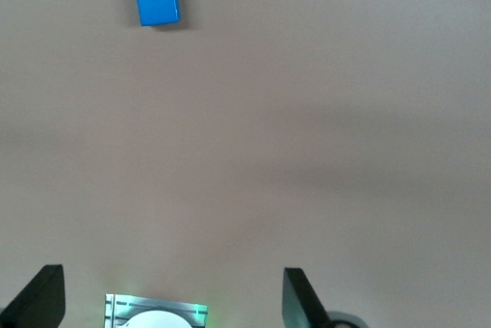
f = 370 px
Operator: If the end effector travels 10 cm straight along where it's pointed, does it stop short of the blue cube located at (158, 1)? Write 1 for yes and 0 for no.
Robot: 1
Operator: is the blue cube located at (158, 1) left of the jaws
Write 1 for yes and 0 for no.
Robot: 1
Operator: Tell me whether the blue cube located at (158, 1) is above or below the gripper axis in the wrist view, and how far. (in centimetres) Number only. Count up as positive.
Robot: 19.9
